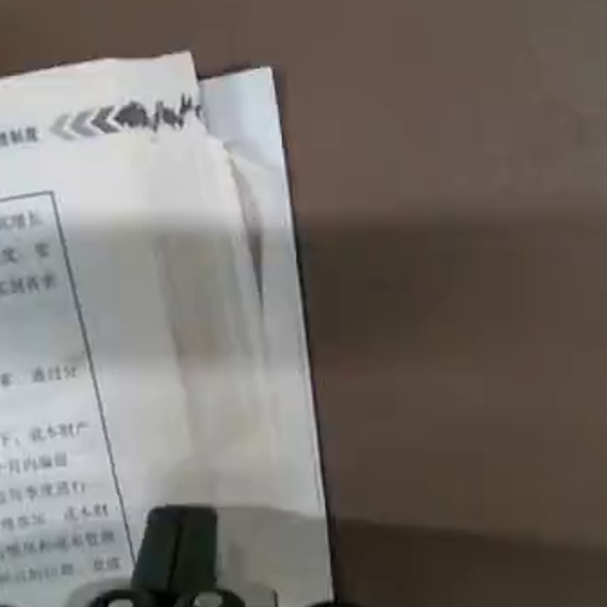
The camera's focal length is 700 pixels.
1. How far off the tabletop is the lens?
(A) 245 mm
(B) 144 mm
B
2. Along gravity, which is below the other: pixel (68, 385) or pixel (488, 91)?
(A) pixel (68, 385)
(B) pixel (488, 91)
B
